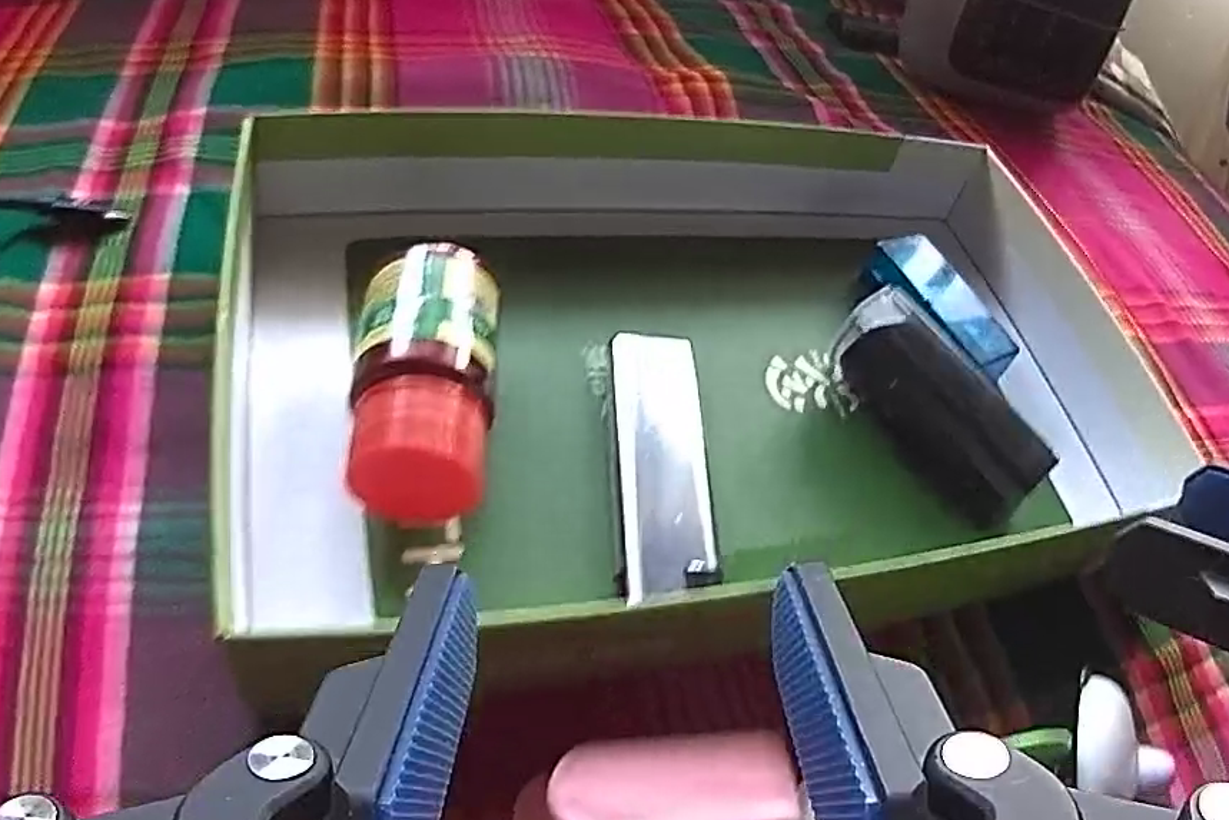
(1) Is the flat silver bar located at (664, 470) to the left or right of the red-capped bottle located at (424, 388) in the image?
Solution: Right.
(2) Compared with 7 centimetres, is the red-capped bottle located at (424, 388) narrower? Reply YES or NO.
Solution: YES.
(3) The green tray located at (278, 388): which way does the flat silver bar located at (664, 470) have to move to get there, right or left?
Solution: Left.
